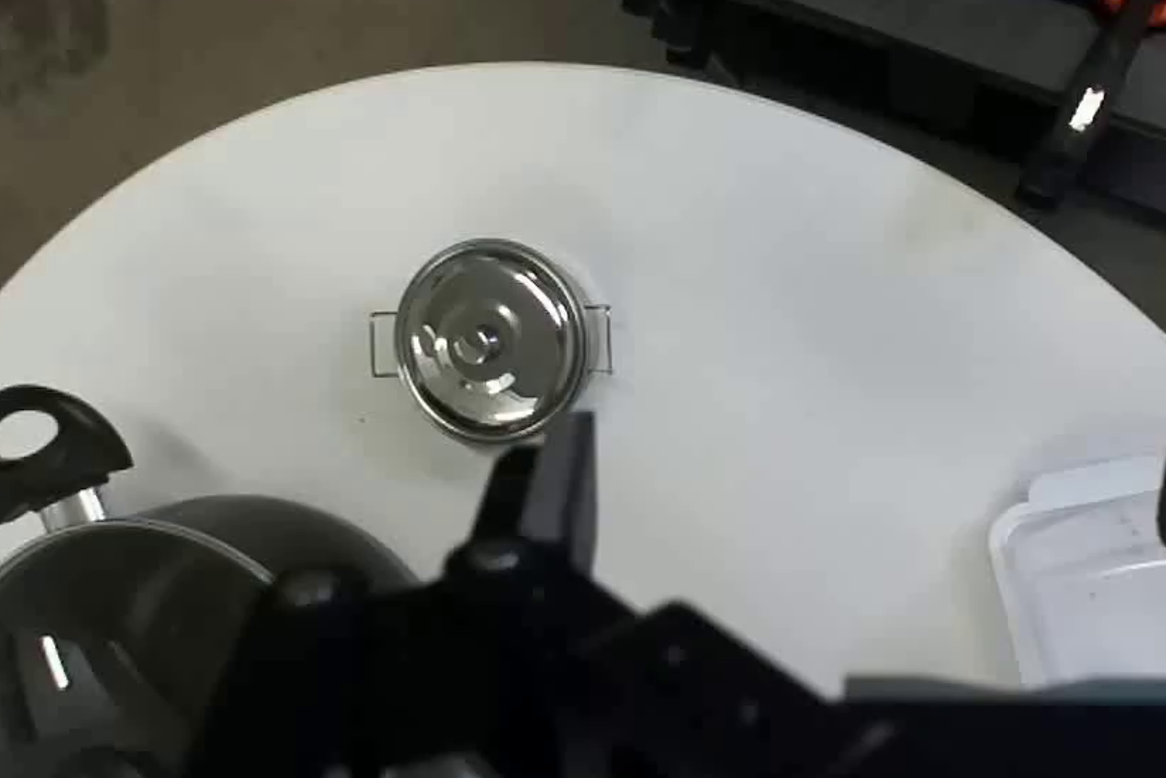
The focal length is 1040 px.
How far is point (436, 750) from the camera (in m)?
0.115
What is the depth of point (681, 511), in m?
0.521
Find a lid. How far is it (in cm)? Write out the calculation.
Position in the image: (493, 344)
Endpoints: (415, 400), (565, 280)
Size in the image = sqrt((565 - 415)**2 + (400 - 280)**2) = 192 px
True size ~ 9.8 cm
Distance from the camera = focal length * true size / size in the image = 1040 * 9.8 / 192 = 53.1 cm
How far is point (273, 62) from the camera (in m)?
1.404
